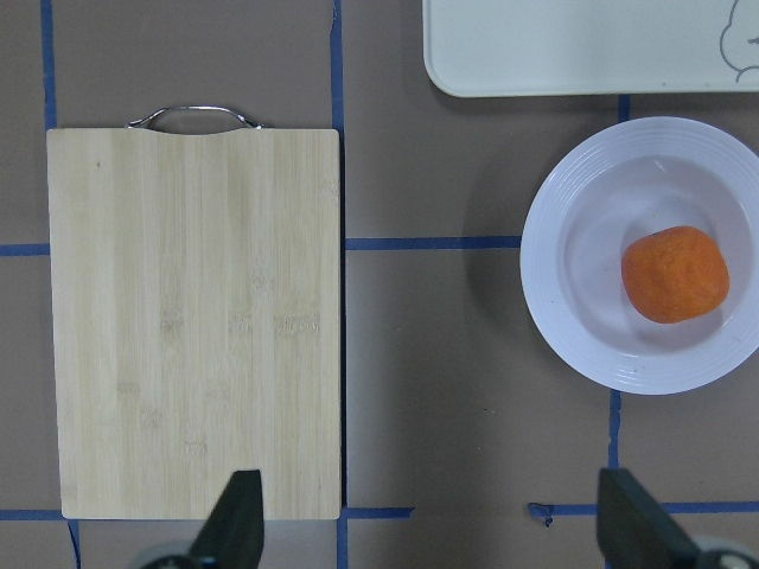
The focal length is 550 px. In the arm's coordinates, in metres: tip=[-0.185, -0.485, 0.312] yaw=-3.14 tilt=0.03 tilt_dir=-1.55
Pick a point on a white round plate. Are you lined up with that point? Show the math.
White round plate: at (646, 177)
Where the gripper would land: (397, 327)
Gap right in the image ≈ 0.203 m
Gap up in the image ≈ 0.125 m
Image right, in the arm's axes = (cos(yaw), sin(yaw)) = (cos(-3.14), sin(-3.14)) = (-1.000, -0.002)
Image up, in the arm's axes = (-sin(yaw), cos(yaw)) = (0.002, -1.000)
Move = gap right × image right + gap up × image up = 0.203 × (-1.000, -0.002) + 0.125 × (0.002, -1.000) = (-0.203, -0.125) m
New position = tip + move = (-0.185, -0.485) + (-0.203, -0.125) = (-0.388, -0.610) m
Length of the move = √((-0.203)² + (-0.125)²) = 0.238 m
Lined up (within 0.02 m)? 0.238 ≥ 0.02, so no
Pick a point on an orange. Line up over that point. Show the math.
Orange: at (676, 277)
Where the gripper would land: (397, 327)
Gap right in the image ≈ 0.202 m
Gap up in the image ≈ 0.045 m
Image right, in the arm's axes = (cos(yaw), sin(yaw)) = (cos(-3.14), sin(-3.14)) = (-1.000, -0.002)
Image up, in the arm's axes = (-sin(yaw), cos(yaw)) = (0.002, -1.000)
Move = gap right × image right + gap up × image up = 0.202 × (-1.000, -0.002) + 0.045 × (0.002, -1.000) = (-0.202, -0.045) m
New position = tip + move = (-0.185, -0.485) + (-0.202, -0.045) = (-0.387, -0.530) m
Length of the move = √((-0.202)² + (-0.045)²) = 0.207 m
Already lined up (within 0.02 m)? 0.207 ≥ 0.02, so no
